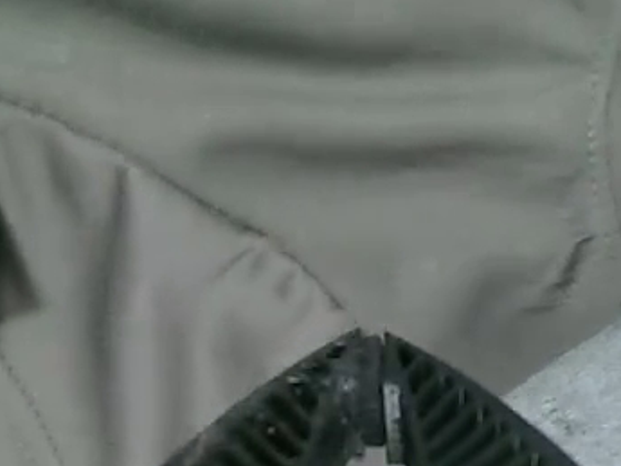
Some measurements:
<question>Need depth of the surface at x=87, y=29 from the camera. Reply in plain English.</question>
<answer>In this image, the depth of the surface at x=87, y=29 is roughly 17.3 cm.</answer>
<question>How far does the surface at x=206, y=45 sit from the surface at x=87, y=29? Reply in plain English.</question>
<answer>Going straight from the surface at x=87, y=29 to the surface at x=206, y=45 covers 2.3 cm.</answer>
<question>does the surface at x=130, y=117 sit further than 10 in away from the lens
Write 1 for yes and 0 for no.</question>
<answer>0</answer>
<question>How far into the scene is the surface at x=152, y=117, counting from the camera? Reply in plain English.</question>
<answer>Measured from the camera, the surface at x=152, y=117 is 17.6 cm away.</answer>
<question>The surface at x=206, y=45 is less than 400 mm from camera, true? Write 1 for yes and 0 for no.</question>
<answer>1</answer>
